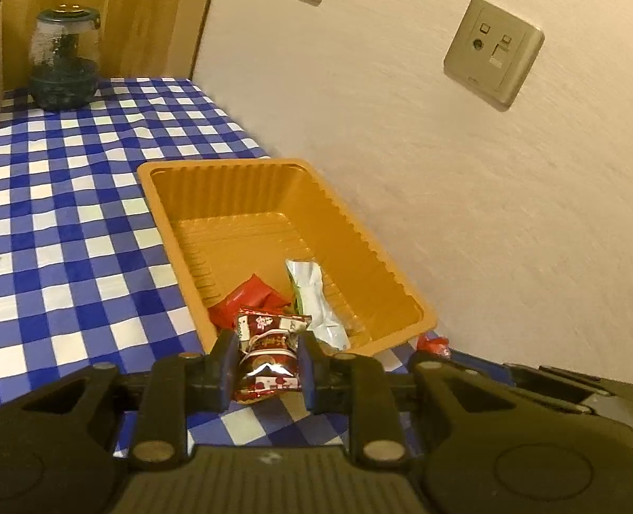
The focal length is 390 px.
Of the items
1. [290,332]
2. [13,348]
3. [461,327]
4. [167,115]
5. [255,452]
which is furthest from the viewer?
[167,115]

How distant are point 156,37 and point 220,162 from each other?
431mm

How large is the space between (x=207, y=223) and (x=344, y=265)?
166 mm

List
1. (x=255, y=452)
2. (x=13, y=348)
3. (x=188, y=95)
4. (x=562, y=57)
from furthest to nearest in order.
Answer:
(x=188, y=95)
(x=562, y=57)
(x=13, y=348)
(x=255, y=452)

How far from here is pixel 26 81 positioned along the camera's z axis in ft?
1.693

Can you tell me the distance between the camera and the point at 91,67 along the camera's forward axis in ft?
1.648

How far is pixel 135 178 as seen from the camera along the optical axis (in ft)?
1.518

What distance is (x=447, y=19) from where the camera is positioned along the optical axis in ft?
1.141

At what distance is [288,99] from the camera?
560 millimetres

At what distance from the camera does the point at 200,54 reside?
716 millimetres

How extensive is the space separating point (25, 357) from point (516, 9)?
54.5 cm

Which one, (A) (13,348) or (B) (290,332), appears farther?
(A) (13,348)

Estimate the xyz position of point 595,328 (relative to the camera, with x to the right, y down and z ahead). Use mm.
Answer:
(274, 71, 307)

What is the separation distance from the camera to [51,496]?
0.041 m

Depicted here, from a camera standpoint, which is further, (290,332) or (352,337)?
(352,337)

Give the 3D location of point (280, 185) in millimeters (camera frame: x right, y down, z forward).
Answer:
(-45, -91, 489)

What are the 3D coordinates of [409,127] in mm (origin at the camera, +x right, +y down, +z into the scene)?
(109, -146, 424)

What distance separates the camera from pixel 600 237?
0.292 m

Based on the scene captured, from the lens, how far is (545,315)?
34.8 centimetres

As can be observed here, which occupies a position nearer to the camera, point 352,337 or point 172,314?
point 172,314

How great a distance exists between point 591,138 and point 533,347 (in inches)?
8.45

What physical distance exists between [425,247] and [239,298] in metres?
0.223

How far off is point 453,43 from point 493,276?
0.808 feet
